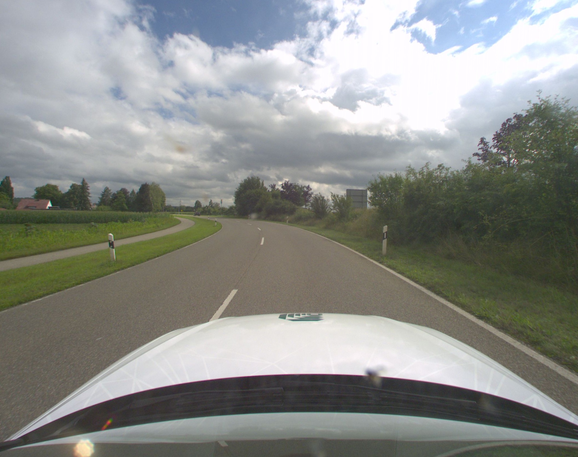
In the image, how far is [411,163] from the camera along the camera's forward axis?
504 inches

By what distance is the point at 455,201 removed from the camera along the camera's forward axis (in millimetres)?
8954

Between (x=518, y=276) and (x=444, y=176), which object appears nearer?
(x=518, y=276)

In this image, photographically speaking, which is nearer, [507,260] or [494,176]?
[507,260]

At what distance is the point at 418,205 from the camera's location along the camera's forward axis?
36.1 ft

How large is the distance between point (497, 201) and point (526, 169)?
1.60m

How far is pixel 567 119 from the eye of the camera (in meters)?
6.18

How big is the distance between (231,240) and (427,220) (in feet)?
35.8

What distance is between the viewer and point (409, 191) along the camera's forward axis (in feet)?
37.3

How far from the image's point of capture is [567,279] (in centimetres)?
519

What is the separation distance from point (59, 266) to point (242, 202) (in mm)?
65447

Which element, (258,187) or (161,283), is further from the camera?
(258,187)

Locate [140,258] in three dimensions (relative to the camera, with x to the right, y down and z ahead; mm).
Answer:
(-5344, 1034, 9919)

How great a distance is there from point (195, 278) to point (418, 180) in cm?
1089

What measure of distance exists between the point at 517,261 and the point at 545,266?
2.69 ft

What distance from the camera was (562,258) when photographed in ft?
18.7

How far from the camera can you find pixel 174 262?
918cm

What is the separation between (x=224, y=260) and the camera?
931 centimetres

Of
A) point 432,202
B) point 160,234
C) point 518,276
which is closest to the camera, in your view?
point 518,276

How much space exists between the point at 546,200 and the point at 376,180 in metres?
10.1

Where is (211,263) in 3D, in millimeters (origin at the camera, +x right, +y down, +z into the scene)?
(-2495, 1099, 8853)

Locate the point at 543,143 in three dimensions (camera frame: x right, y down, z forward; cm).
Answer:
(657, -217, 658)

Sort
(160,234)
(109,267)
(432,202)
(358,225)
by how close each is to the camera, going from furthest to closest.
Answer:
(160,234) → (358,225) → (432,202) → (109,267)
